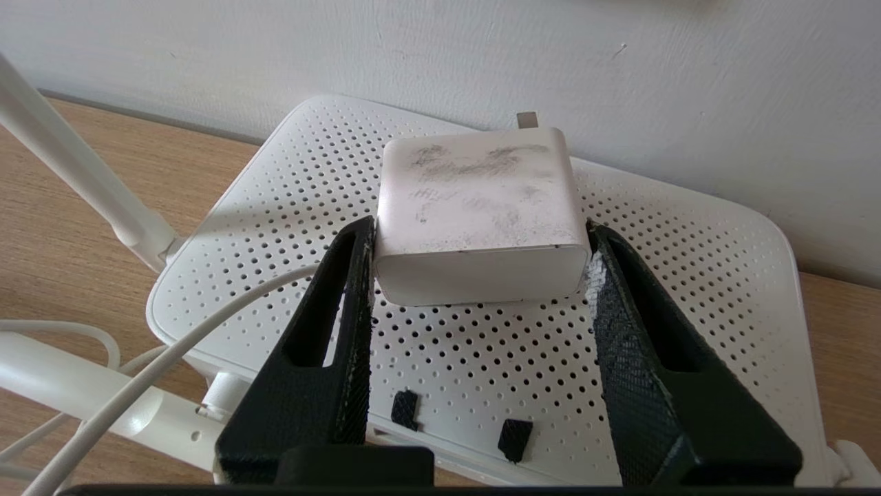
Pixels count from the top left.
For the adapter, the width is 5.7 centimeters.
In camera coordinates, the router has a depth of 13.5 centimeters.
